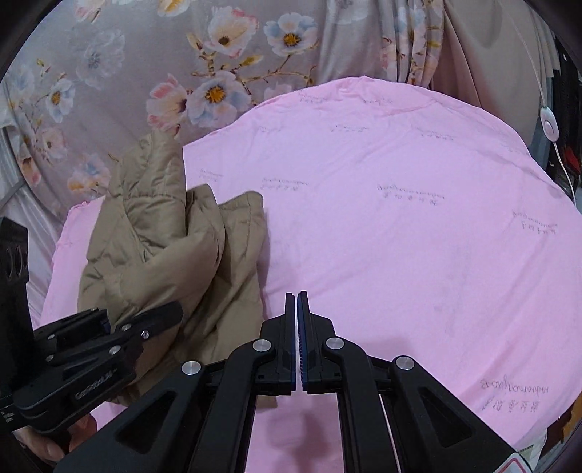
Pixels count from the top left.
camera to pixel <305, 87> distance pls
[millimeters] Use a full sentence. The camera sees pixel <305, 87> at a depth of 635 millimetres.
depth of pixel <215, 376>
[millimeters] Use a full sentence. Along the camera's viewing axis, pixel <215, 376> is 65 millimetres out.
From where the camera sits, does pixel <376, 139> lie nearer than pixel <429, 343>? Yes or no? no
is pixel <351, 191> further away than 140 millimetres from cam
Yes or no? yes
